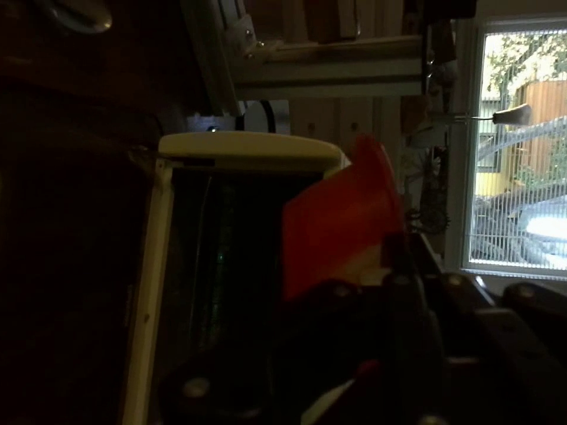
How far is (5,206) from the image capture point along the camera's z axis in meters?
0.315

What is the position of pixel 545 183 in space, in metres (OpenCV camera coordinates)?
(1.325, -0.149, 2.087)

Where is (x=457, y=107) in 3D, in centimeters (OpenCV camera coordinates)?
(85.4, -51.6, 206.5)

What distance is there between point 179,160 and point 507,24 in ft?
6.840

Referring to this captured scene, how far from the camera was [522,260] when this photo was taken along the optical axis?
7.202ft

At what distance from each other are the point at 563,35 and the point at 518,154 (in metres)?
0.577

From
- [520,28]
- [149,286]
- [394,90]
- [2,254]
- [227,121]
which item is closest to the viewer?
[2,254]

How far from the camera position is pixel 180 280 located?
46.5 centimetres

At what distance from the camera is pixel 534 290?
0.114 meters

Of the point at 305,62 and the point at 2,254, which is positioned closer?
the point at 2,254

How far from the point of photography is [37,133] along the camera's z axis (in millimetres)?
337

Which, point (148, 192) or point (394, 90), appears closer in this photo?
point (148, 192)

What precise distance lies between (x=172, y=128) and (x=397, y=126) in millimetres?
1399

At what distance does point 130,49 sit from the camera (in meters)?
0.425

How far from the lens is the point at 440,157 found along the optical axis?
214.8 centimetres

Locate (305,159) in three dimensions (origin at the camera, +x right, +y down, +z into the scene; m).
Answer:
(0.020, -0.047, 0.384)

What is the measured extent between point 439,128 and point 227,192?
71.35 inches

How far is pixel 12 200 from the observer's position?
0.321 metres

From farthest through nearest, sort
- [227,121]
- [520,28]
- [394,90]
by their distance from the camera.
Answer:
[520,28]
[227,121]
[394,90]

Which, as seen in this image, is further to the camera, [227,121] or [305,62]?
[227,121]

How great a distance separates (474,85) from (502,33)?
273 mm

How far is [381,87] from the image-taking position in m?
0.505

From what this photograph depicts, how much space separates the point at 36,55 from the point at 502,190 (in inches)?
88.06
